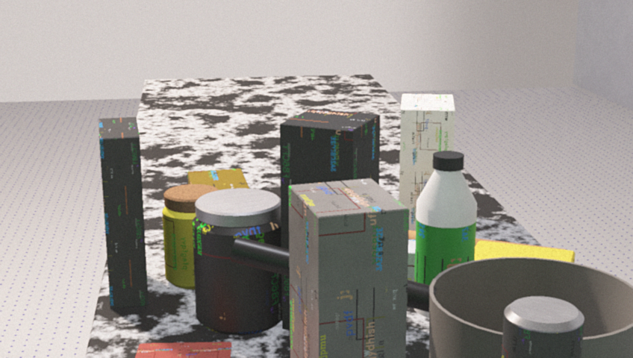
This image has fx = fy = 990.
Report the point-to-point distance between the box at (123, 212) and the bottle at (444, 220). (in inches) Return JSON.
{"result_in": 12.4}

the camera and the bottle at (444, 220) more than 18 in apart? Return JSON.
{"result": true}

For the box at (123, 212) and the spot at (14, 295), whose distance to the camera is larger? Return JSON.
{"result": "spot at (14, 295)"}

what is distance of the jar at (225, 281) to the camera
(in inches) Return JSON.
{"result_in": 36.3}

If I'm looking through this camera, how far away is the spot at (45, 335) in inches? Return JSON.
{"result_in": 99.8}

Can you tell how far the spot at (565, 255) is from the camera in inches? Return JSON.
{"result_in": 41.2}

Let me know the depth of the spot at (253, 160). (in inches) Return JSON.
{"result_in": 61.1}

Is the spot at (622, 282) or is the spot at (269, 194) the farther one from the camera? Return JSON.
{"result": "spot at (269, 194)"}

